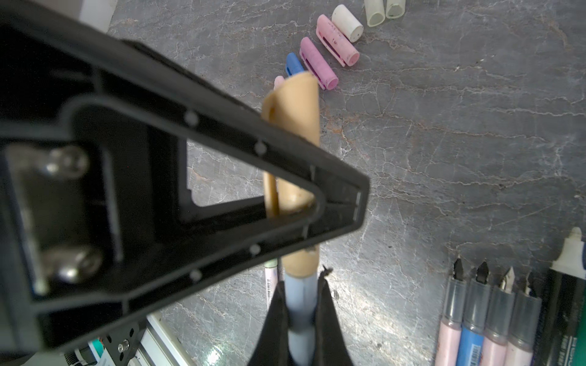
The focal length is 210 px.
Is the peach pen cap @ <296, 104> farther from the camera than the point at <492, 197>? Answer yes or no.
no
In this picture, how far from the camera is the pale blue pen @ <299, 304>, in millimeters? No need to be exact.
69 mm
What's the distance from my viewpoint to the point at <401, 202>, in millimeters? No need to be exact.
171 mm
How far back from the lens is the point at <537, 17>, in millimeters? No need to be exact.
148 mm
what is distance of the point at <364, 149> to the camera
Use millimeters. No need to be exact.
186 mm
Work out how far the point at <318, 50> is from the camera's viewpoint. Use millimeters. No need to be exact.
213 mm
